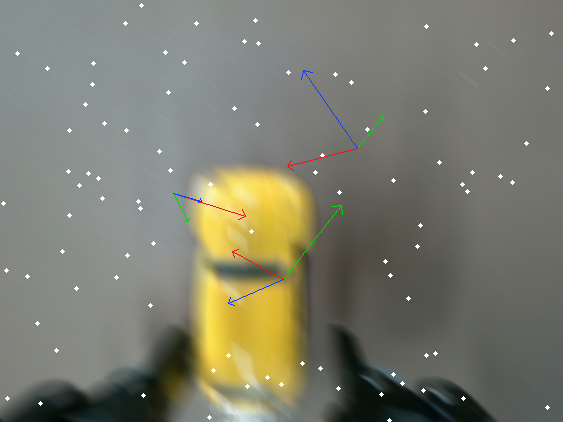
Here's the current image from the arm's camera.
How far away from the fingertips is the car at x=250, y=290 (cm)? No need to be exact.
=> 5
